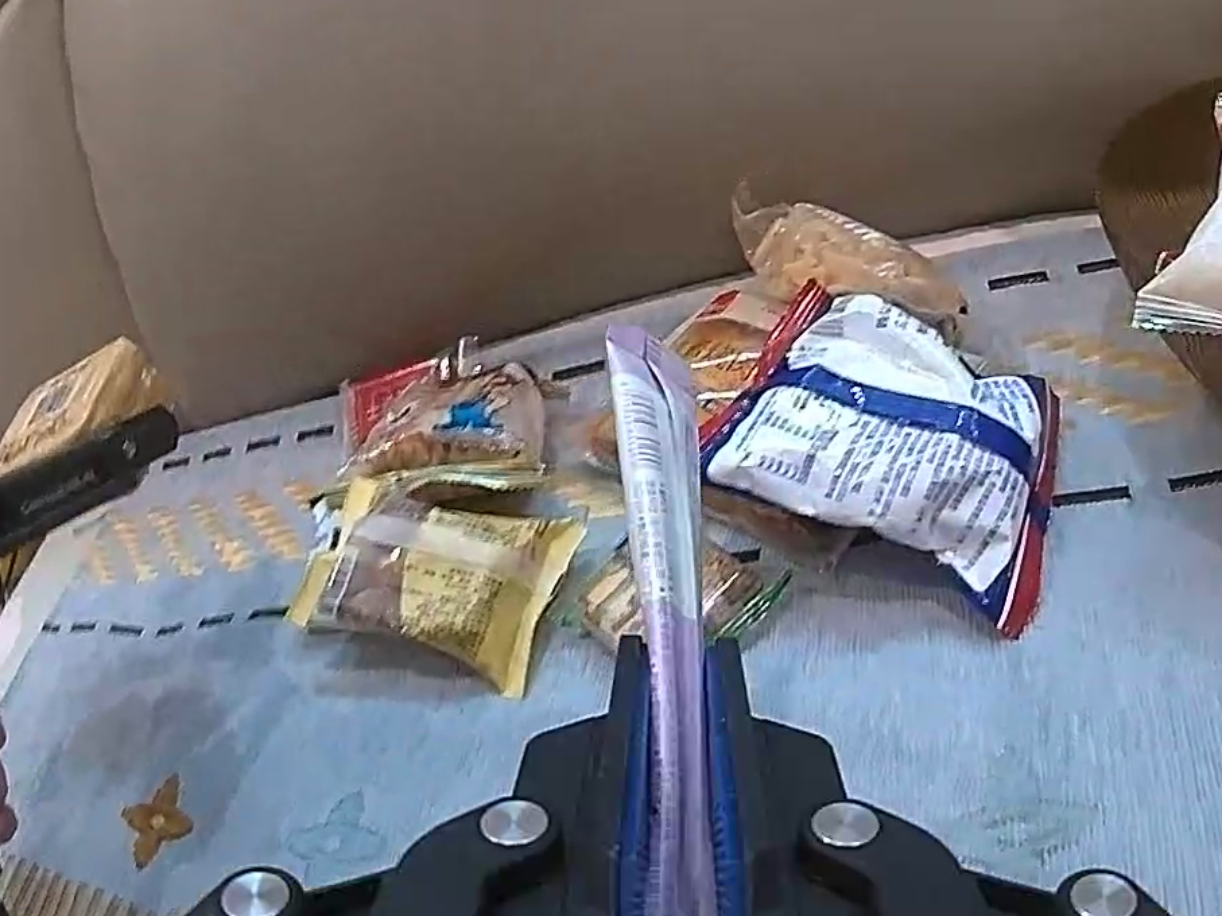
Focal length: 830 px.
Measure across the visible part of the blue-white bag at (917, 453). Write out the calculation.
Physical size: about 10.1 cm
Endpoints: (758, 371), (1048, 520)
Size in the image = sqrt((1048 - 758)^2 + (520 - 371)^2) = 326 px
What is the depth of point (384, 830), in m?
0.23
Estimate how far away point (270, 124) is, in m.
0.35
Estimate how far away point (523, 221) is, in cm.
37.6
